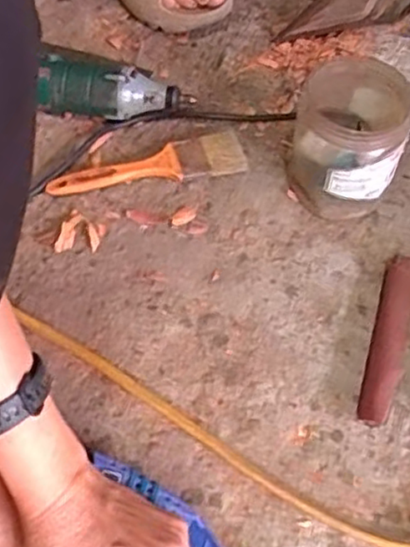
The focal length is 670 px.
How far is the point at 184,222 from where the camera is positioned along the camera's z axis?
595 mm

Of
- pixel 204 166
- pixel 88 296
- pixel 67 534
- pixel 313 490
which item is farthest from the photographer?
pixel 204 166

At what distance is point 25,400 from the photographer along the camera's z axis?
0.369 metres

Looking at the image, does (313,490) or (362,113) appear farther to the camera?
(362,113)

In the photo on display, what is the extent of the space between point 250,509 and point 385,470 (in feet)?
0.334

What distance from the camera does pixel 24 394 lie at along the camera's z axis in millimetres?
369

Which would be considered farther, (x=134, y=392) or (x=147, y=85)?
(x=147, y=85)

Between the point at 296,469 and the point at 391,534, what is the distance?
0.075 metres

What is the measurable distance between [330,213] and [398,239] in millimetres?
65

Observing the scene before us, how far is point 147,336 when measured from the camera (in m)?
0.543

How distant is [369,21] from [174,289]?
15.41 inches

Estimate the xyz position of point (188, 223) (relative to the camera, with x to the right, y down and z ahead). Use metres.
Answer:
(-0.015, -0.045, 0.595)

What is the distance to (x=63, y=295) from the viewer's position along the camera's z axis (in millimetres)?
557

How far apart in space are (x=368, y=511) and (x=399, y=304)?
156 mm

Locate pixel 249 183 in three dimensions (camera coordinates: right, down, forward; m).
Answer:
(0.042, -0.085, 0.624)

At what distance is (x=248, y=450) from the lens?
50.5 cm

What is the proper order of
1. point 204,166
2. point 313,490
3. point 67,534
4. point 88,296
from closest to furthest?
point 67,534 → point 313,490 → point 88,296 → point 204,166

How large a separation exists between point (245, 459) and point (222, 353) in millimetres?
83

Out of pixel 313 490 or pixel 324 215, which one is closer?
pixel 313 490

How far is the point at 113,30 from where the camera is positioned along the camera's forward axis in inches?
29.14

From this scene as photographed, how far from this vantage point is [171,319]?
554 mm

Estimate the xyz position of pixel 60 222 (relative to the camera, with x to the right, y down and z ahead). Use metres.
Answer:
(-0.126, -0.045, 0.585)

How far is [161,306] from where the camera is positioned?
1.833 feet
